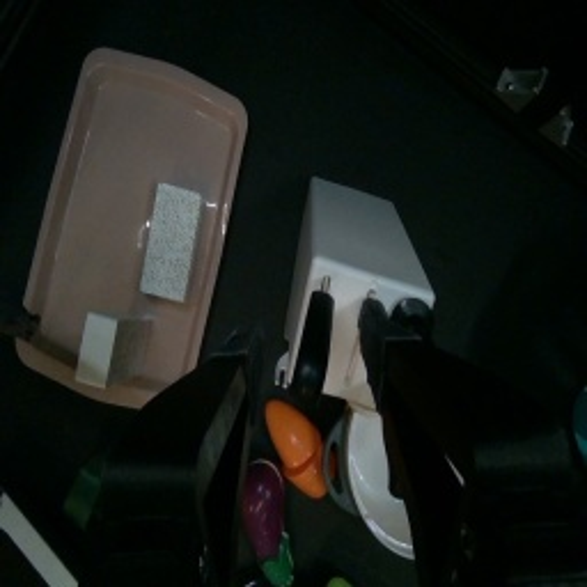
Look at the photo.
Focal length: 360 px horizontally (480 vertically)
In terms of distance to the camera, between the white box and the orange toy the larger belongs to the orange toy.
